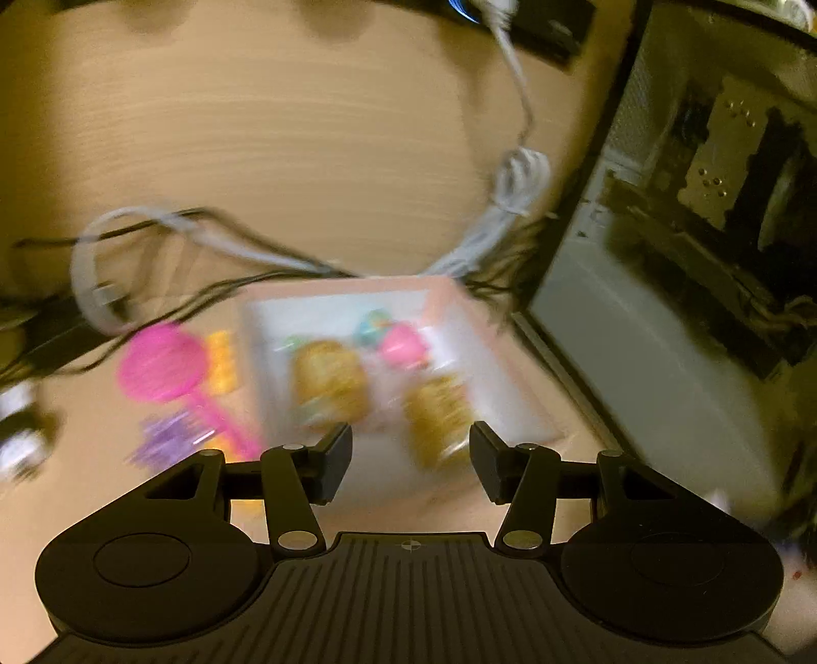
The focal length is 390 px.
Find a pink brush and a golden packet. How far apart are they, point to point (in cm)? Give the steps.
Pink brush: pixel (158, 362), depth ~ 25.1 cm
Golden packet: pixel (438, 418), depth ~ 27.2 cm
Gap in the image plane ~ 22.0 cm
Depth gap = 27.2 - 25.1 = 2.1 cm
Straight-line distance = sqrt(gap in the image plane**2 + depth gap**2) = sqrt(22.0**2 + 2.1**2) = 22.1 cm
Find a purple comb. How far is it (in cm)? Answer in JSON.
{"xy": [169, 439], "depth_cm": 23.5}
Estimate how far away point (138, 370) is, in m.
0.244
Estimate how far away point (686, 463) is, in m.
0.245
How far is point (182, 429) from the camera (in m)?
0.243
